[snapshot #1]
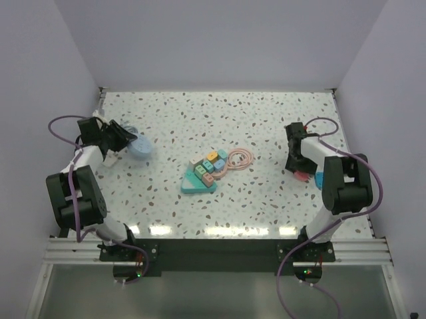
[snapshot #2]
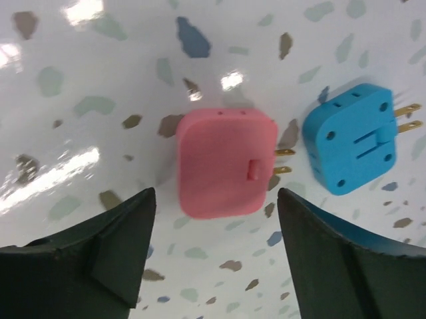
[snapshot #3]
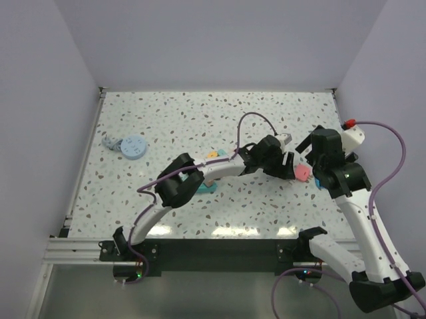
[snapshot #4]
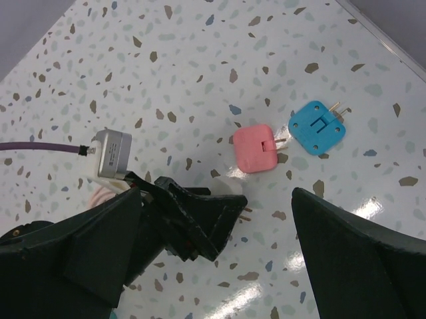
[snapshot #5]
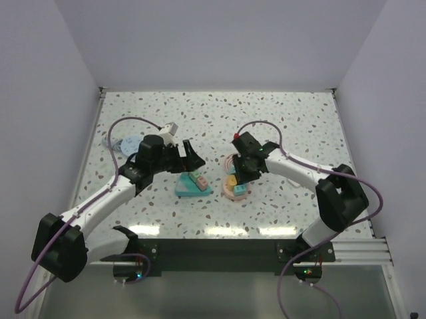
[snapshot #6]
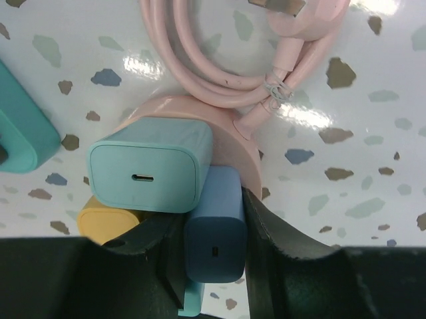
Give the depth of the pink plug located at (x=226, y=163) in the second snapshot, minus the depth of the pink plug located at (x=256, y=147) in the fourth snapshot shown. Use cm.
-22.1 cm.
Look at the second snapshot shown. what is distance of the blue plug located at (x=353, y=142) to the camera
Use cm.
15.9 cm.
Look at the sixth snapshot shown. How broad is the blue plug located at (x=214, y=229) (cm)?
2.1 cm.
